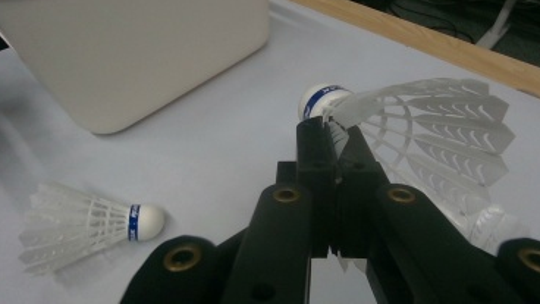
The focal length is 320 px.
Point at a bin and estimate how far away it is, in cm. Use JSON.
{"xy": [131, 33], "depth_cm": 26.1}
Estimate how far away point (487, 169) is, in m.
0.14
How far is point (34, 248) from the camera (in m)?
0.19
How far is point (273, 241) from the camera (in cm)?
5.9
